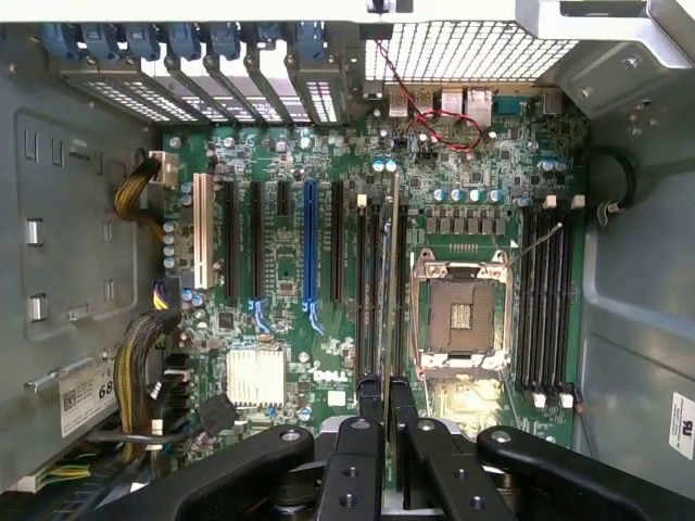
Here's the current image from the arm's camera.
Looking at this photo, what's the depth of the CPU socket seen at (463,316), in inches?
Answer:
around 12.9 in
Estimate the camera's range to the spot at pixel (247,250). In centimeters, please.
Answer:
around 33.1 cm
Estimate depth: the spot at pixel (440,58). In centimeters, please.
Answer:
around 24.2 cm
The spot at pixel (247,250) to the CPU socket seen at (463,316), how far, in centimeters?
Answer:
around 17.4 cm
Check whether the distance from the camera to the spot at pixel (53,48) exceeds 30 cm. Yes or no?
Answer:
no
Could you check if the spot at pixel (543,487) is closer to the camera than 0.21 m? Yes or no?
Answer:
yes
